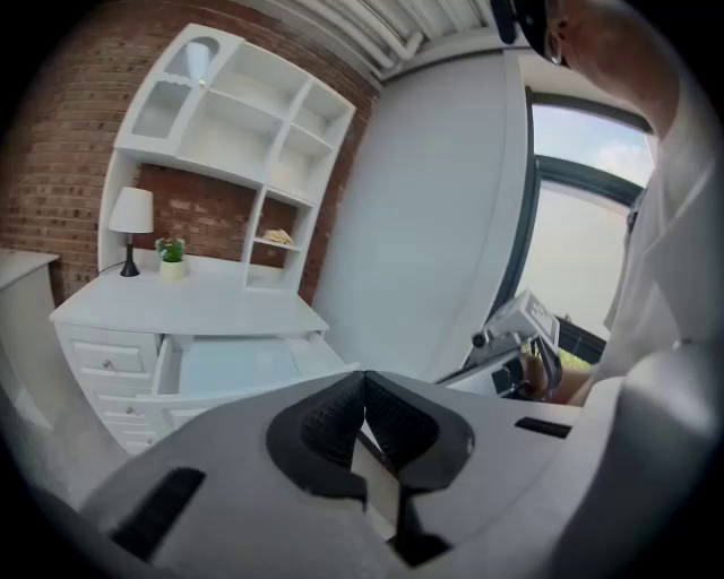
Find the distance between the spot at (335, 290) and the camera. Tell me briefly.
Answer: Maybe 124.8 cm.
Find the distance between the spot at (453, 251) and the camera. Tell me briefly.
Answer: Maybe 69.0 cm.
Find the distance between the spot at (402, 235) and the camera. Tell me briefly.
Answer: Maybe 87.7 cm.
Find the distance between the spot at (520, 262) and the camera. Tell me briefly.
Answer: Maybe 65.5 cm.
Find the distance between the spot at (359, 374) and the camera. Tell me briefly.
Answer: Maybe 10.5 cm.
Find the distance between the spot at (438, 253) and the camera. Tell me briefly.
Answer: Maybe 73.7 cm.
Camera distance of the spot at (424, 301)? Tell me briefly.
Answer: Roughly 77.3 cm from the viewpoint.
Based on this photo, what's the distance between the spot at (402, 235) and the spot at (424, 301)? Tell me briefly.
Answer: Looks like 36.8 cm.
